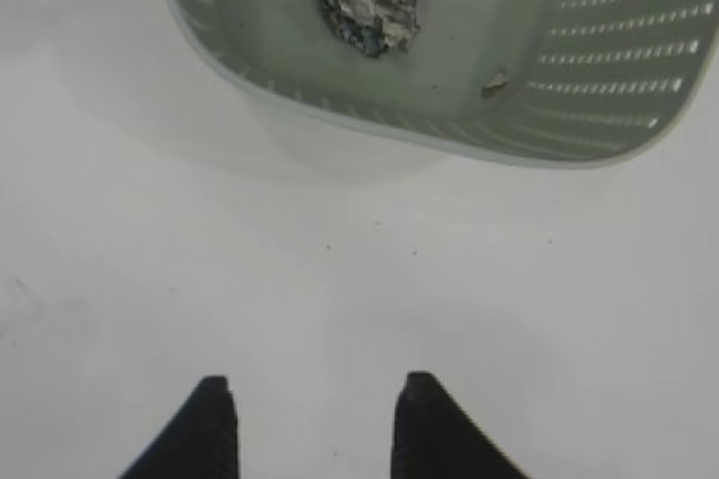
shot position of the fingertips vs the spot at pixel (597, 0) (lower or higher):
Lower.
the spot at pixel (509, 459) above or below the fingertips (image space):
Below.
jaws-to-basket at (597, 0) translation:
10.2 cm right, 4.0 cm up and 17.1 cm forward.
